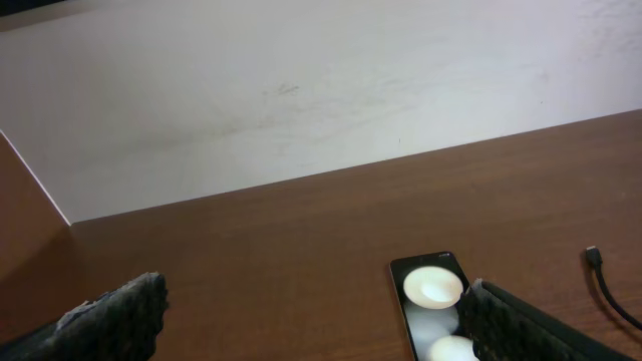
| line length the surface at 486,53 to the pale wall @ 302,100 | 32.9 centimetres. |
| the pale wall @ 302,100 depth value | 59.1 centimetres. |
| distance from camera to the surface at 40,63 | 56.3 centimetres. |
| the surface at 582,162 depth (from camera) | 48.3 centimetres. |
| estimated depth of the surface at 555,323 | 6.8 centimetres. |
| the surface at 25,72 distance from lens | 56.9 centimetres. |
